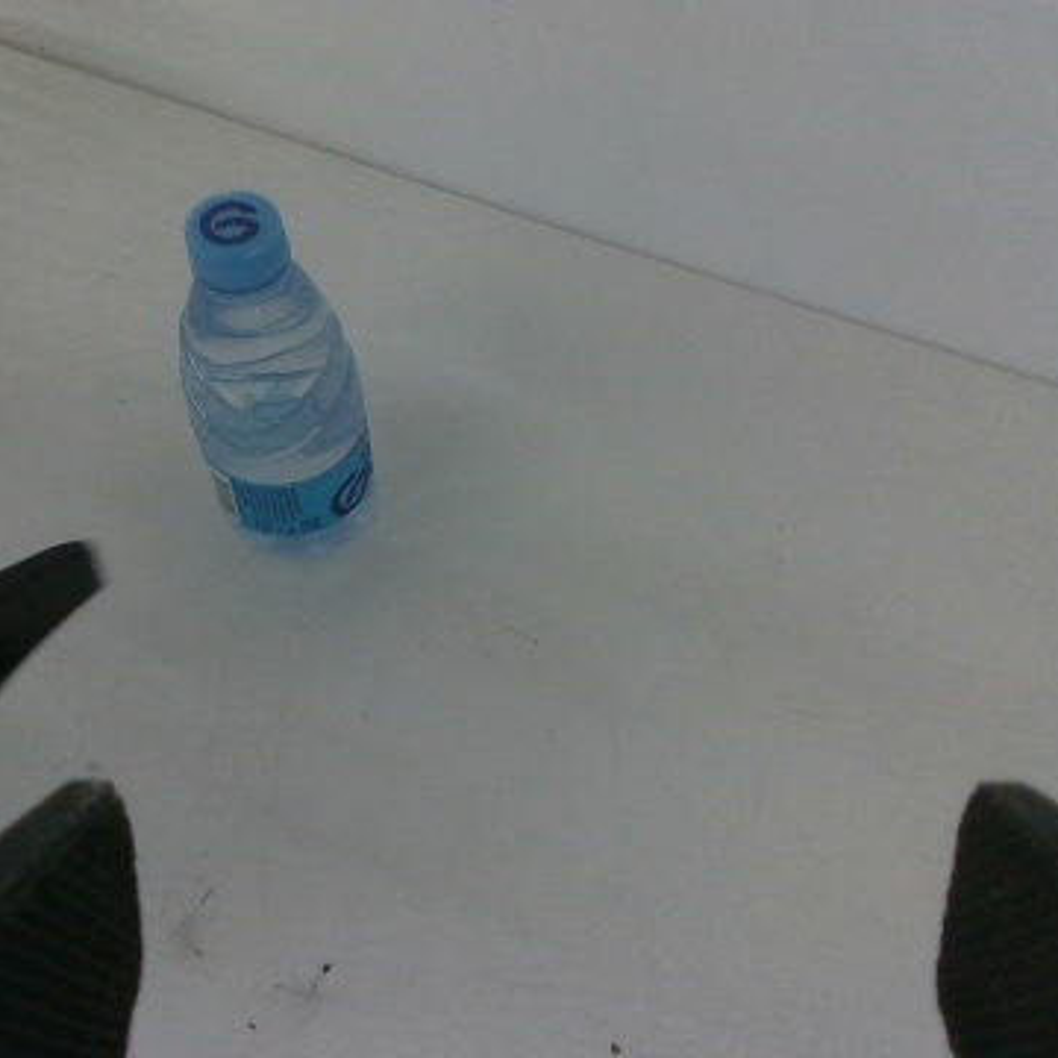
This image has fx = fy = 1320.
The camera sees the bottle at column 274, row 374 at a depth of 0.462m.
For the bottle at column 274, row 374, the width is 0.061m.
